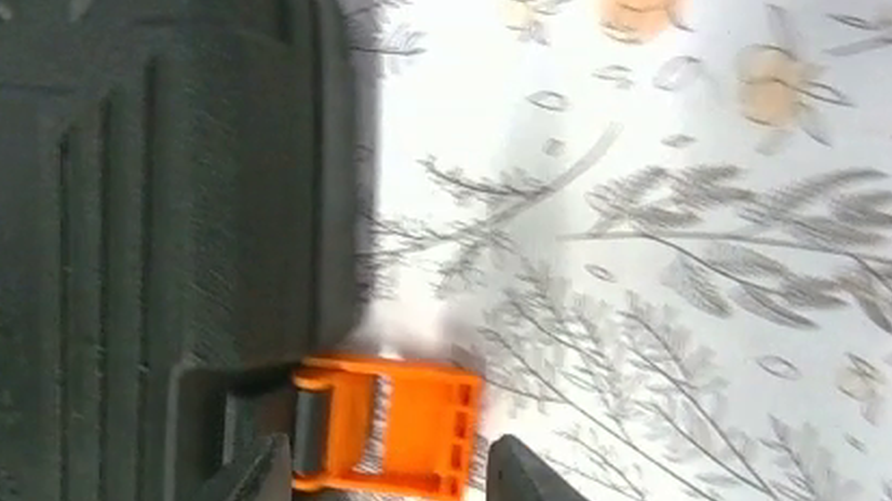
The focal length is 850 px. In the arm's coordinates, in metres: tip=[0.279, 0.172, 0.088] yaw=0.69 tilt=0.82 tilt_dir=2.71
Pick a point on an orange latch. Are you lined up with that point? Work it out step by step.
Orange latch: pixel (433, 404)
Where the gripper would land if lowered vertically: (525, 377)
Gap right in the image ≈ -0.024 m
Gap up in the image ≈ -0.009 m
Image right, in the arm's axes = (cos(yaw), sin(yaw)) = (cos(0.69), sin(0.69)) = (0.771, 0.637)
Image up, in the arm's axes = (-sin(yaw), cos(yaw)) = (-0.637, 0.771)
Move = gap right × image right + gap up × image up = -0.024 × (0.771, 0.637) + (-0.009) × (-0.637, 0.771) = (-0.013, -0.022) m
New position = tip + move = (0.279, 0.172) + (-0.013, -0.022) = (0.266, 0.150) m
Distance to move = √((-0.013)² + (-0.022)²) = 0.026 m
Lined up (within 0.02 m)? 0.026 ≥ 0.02, so no
